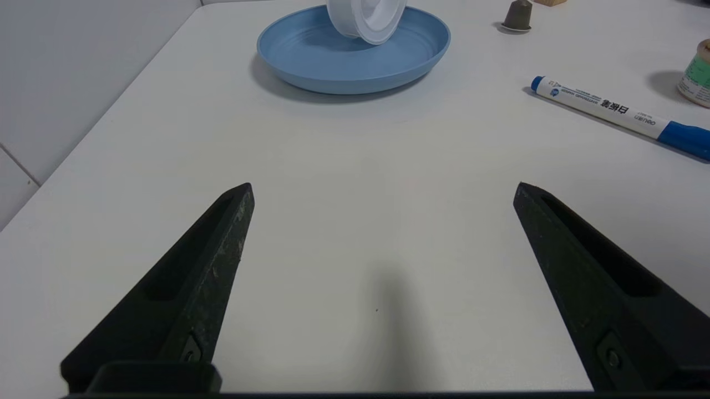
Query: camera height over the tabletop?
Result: 17.2cm
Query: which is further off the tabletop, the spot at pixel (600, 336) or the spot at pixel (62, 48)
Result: the spot at pixel (600, 336)
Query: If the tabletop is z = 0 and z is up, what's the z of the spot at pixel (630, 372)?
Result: 9.5cm
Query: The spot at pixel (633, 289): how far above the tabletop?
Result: 9.8cm
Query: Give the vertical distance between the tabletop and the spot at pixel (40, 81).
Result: 5.3cm
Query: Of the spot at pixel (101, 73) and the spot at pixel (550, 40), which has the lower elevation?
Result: the spot at pixel (550, 40)
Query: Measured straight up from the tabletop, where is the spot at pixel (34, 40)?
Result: 7.7cm
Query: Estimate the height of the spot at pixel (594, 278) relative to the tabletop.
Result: 9.9cm
